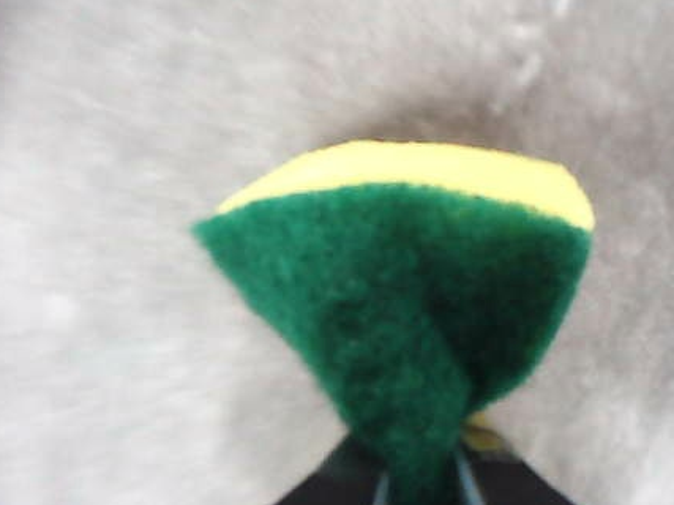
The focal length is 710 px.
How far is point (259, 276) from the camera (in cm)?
11.0
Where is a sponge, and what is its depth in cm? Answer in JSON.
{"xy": [417, 267], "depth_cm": 10.4}
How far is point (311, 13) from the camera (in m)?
0.132
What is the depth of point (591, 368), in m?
0.140
